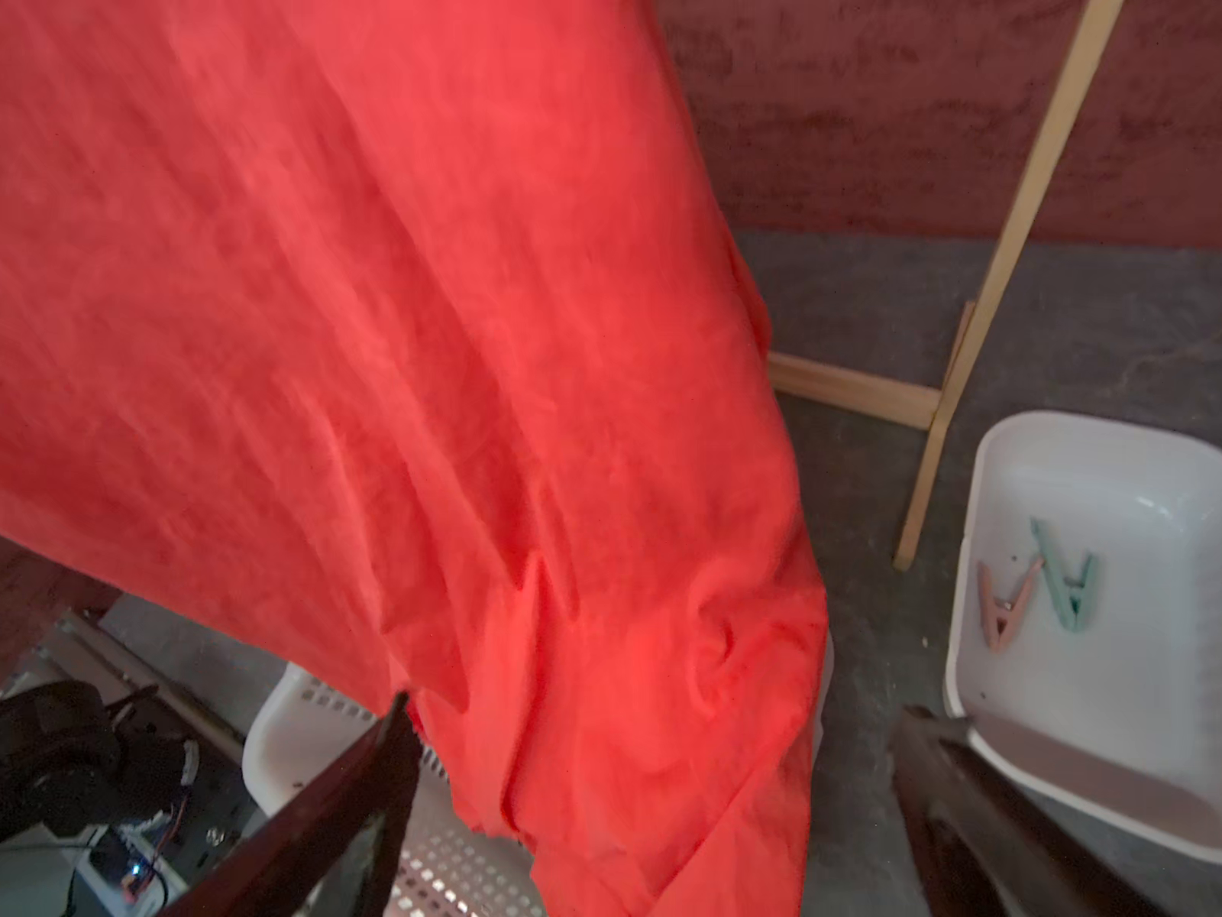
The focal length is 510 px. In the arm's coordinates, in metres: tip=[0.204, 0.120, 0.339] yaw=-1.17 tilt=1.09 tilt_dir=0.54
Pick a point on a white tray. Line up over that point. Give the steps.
White tray: at (1143, 717)
Going straight down, the gripper lands at: (765, 811)
Error right in the image ≈ 0.250 m
Error up in the image ≈ 0.049 m
Image right, in the arm's axes = (cos(yaw), sin(yaw)) = (cos(-1.17), sin(-1.17)) = (0.390, -0.921)
Image up, in the arm's axes = (-sin(yaw), cos(yaw)) = (0.921, 0.390)
Move = error right * image right + error up * image up = 0.250 * (0.390, -0.921) + 0.049 * (0.921, 0.390) = (0.143, -0.211) m
New position = tip + move = (0.204, 0.120) + (0.143, -0.211) = (0.347, -0.091) m
Distance to move = sqrt(0.143^2 + (-0.211)^2) = 0.255 m
Already lined up (within 0.02 m)? 0.255 >= 0.02, so no
